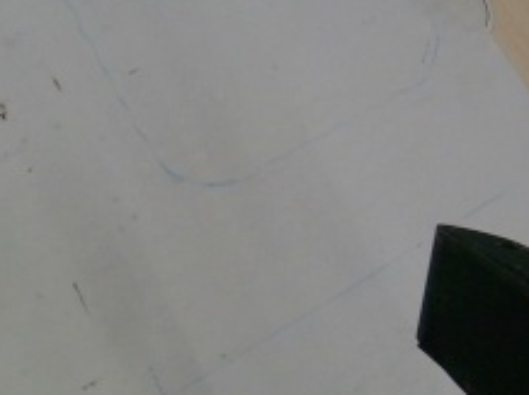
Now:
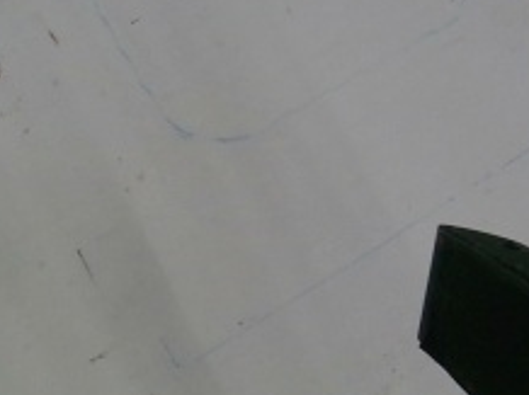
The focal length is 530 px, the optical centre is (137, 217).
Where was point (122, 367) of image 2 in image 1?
[112, 394]
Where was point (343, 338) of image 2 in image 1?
[317, 371]
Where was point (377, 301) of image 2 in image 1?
[349, 338]
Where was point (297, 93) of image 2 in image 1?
[280, 143]
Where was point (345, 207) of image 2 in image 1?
[322, 249]
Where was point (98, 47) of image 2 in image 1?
[98, 94]
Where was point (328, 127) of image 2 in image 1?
[308, 175]
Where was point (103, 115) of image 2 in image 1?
[101, 157]
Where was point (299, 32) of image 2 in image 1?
[283, 87]
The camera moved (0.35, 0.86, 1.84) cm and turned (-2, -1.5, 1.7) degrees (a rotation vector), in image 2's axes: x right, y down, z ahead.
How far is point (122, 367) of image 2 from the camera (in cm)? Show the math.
Same point in image 1: (112, 394)
Lens distortion: small
Without the rotation = (112, 394) rotated by (2, 1.5, -1.7) degrees = (131, 374)
Parallax in x = 131 − 122 = 9 px, too small to triangulate
Estimated depth ≈ 22.1 cm
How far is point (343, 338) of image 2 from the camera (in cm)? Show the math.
Same point in image 1: (317, 371)
Lens distortion: small
Without the rotation = (317, 371) rotated by (2, 1.5, -1.7) degrees = (335, 347)
Parallax in y = 347 − 338 = 9 px, too small to triangulate
Estimated depth ≈ 22.7 cm
